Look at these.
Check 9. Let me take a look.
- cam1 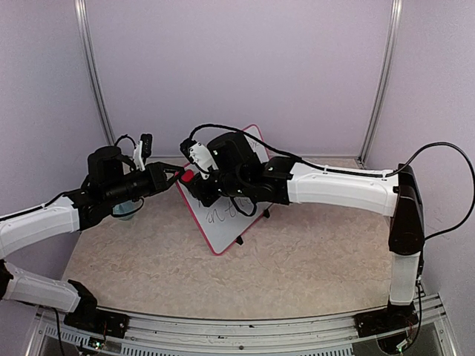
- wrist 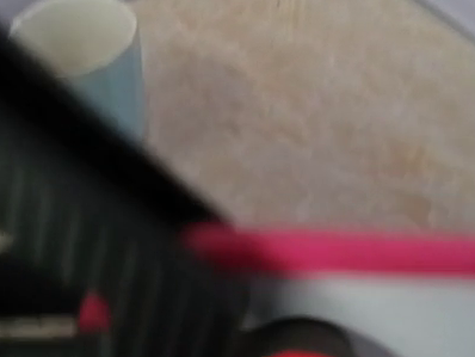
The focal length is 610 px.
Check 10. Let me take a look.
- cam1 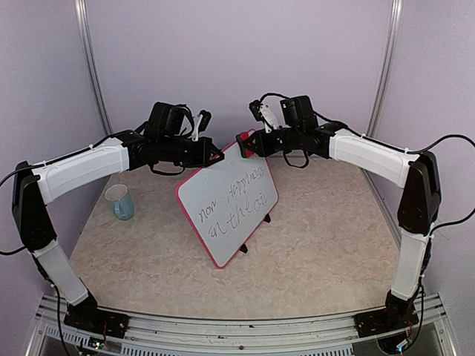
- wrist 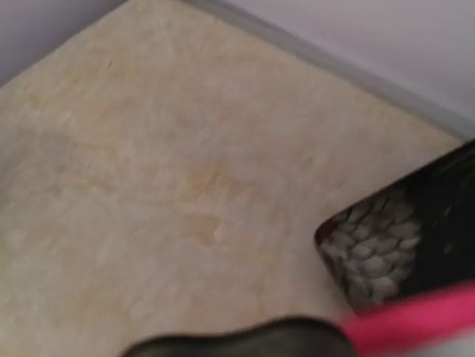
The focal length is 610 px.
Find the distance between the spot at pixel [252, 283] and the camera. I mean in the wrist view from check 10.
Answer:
The distance from the camera to the spot at pixel [252, 283] is 42.2 centimeters.
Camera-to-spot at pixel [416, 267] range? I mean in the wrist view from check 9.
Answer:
The range from the camera to the spot at pixel [416, 267] is 9.1 centimeters.
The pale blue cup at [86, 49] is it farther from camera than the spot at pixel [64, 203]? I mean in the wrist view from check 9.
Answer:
Yep
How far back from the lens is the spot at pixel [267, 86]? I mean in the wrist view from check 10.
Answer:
From the lens, the spot at pixel [267, 86] is about 55.6 centimeters away.
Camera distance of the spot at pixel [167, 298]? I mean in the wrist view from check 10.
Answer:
The camera sees the spot at pixel [167, 298] at a depth of 42.9 centimeters.
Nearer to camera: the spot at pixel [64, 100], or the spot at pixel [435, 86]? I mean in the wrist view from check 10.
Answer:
Between the spot at pixel [435, 86] and the spot at pixel [64, 100], the nearer to the camera turns out to be the spot at pixel [435, 86].
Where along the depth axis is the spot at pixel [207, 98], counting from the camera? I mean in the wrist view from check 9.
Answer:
Looking through the camera, the spot at pixel [207, 98] is about 49.0 centimeters away.
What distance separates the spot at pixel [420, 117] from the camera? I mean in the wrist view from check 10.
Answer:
The spot at pixel [420, 117] lies at roughly 49.6 centimeters from the camera.
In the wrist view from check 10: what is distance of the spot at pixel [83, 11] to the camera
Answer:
The distance from the camera to the spot at pixel [83, 11] is 73.6 centimeters.
